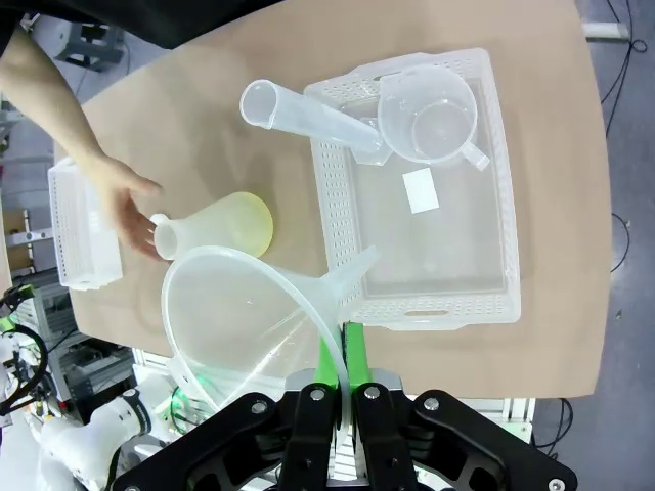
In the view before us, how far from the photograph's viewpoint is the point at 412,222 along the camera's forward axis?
45.9 cm

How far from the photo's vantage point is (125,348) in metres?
2.055

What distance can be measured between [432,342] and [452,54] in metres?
0.355

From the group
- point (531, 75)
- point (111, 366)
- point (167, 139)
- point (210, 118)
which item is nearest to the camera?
point (531, 75)

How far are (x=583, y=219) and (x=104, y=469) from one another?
3.247 ft

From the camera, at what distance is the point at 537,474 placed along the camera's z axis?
0.070 metres

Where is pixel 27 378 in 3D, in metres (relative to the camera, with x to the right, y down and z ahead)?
(-1.585, 0.683, 1.384)

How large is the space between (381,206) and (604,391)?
1.287 metres

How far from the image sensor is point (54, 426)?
64.7 cm

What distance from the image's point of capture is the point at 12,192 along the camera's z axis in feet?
9.123

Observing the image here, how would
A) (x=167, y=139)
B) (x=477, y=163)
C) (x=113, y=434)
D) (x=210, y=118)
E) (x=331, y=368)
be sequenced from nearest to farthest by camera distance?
(x=331, y=368) → (x=477, y=163) → (x=210, y=118) → (x=167, y=139) → (x=113, y=434)

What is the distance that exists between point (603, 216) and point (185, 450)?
0.465 metres

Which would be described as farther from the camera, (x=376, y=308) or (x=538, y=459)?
(x=376, y=308)

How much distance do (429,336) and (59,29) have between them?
8.130ft

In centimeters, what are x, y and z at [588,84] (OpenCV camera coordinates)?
(31.1, -19.7, 33.7)

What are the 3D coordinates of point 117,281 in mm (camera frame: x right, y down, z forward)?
(-482, 76, 743)

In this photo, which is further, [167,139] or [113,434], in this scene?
[113,434]

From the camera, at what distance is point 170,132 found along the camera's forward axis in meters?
0.609

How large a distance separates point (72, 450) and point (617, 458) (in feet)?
6.207

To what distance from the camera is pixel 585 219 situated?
0.368m

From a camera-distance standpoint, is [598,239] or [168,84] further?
[168,84]

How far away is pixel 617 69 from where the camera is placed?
891 mm

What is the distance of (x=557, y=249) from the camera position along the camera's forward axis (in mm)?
388
